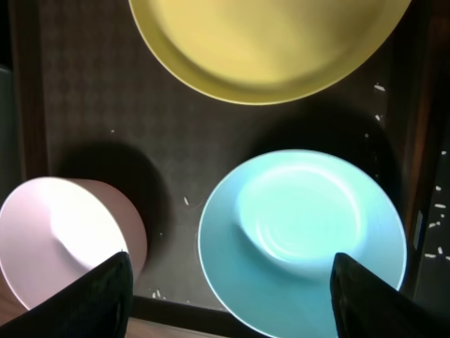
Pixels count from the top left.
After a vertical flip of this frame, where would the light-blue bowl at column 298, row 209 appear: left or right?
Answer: Right.
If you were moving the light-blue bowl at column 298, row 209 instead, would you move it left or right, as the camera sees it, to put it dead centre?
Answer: Left.
